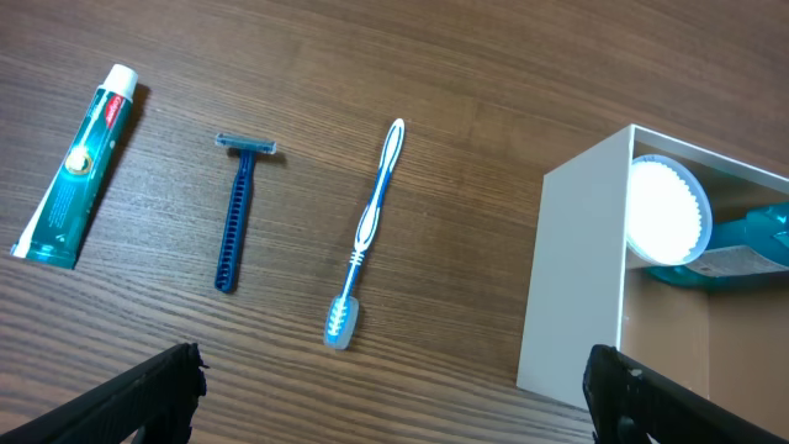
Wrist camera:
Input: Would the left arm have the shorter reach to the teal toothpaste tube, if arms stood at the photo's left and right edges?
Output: yes
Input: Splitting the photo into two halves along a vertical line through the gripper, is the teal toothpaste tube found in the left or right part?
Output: left
